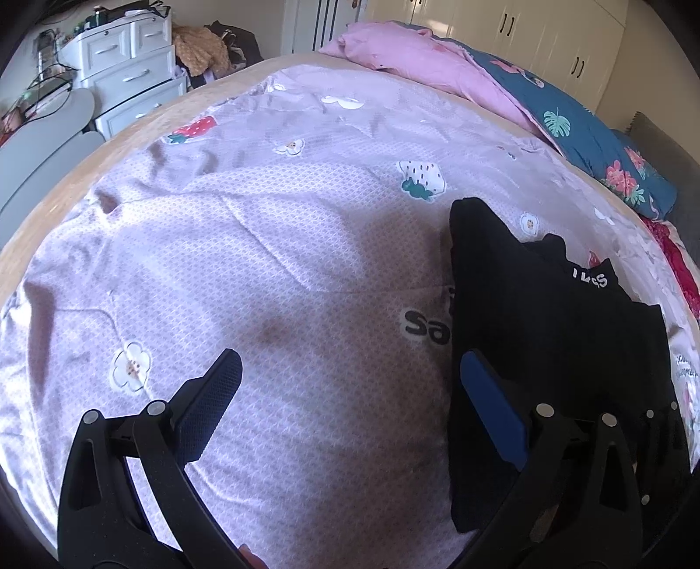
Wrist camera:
Q: camera to the pink duvet @ <429, 66> distance pls
Round it. Tell me briefly. Not visible? Then just say 'missing'.
A: Looks like 29 in.
